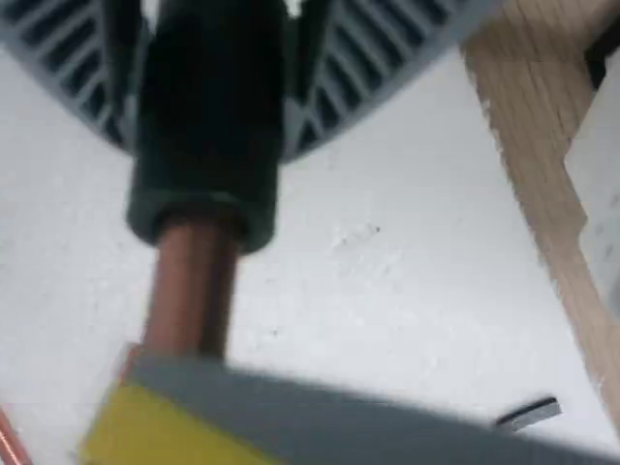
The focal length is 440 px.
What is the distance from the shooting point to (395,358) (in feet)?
0.856

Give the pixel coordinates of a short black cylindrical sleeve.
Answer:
(204, 144)
